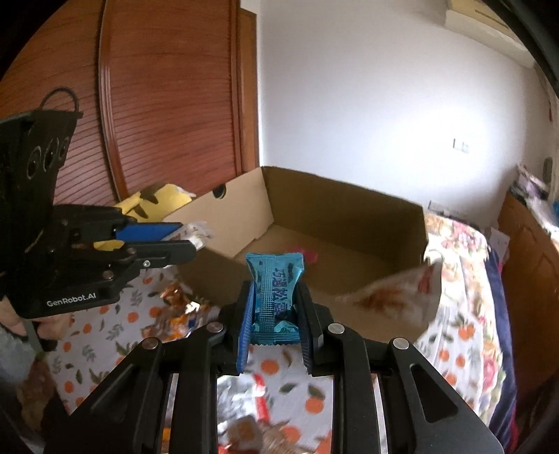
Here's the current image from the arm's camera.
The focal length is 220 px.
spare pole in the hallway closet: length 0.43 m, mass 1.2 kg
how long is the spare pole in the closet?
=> 0.43 m
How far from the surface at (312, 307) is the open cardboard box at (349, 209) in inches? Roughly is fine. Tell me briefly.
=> approx 11 inches
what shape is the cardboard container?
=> It's a rectangular box with an open top.
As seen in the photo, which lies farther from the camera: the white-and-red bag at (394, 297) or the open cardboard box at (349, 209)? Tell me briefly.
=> The open cardboard box, I'd say.
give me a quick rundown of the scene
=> A black gripper reaches in over a patterned bedspread, holding a small teal item in front of an open cardboard box. Assorted crinkly packets lie on the near side of the box, and another black device sticks in from the left. Behind are a wooden wardrobe or panel and a plain pale wall.
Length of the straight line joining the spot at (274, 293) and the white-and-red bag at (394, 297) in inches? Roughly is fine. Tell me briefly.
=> 5 inches
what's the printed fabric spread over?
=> Looks like a bed, in a bedroom.
